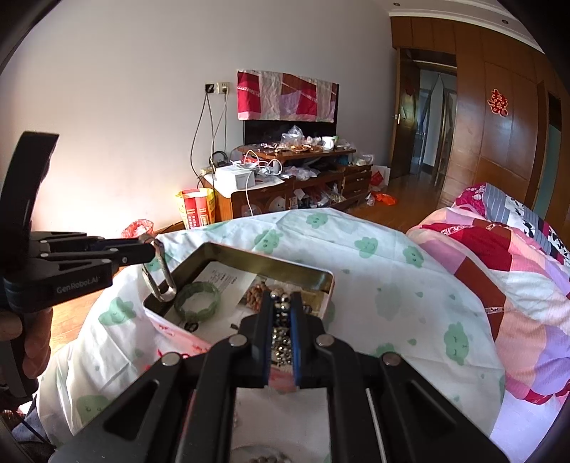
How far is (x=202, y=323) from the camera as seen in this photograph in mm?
250

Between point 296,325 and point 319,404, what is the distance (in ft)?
0.50

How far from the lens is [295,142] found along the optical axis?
1368 mm

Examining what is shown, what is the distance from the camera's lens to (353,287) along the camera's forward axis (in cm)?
30.6

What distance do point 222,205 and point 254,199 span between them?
22.7cm

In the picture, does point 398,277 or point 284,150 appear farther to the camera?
point 284,150

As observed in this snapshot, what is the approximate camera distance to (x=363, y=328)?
0.806ft

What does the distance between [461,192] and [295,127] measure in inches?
90.16

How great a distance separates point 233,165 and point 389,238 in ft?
3.71

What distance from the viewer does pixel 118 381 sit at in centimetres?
15.4

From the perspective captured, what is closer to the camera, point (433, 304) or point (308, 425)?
point (308, 425)

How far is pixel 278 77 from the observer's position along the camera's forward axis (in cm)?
119.0

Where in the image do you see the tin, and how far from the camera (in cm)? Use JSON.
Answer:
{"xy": [249, 258], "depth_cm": 31.1}

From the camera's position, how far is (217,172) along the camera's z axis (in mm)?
1208

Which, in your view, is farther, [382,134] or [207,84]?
[382,134]

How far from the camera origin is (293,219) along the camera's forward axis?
450 mm

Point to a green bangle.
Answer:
[198,299]

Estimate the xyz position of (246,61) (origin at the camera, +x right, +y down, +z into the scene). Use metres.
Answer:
(-0.229, -1.297, 1.148)

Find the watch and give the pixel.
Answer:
(158, 274)

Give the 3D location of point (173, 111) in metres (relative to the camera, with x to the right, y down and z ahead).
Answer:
(-0.674, -0.843, 1.095)
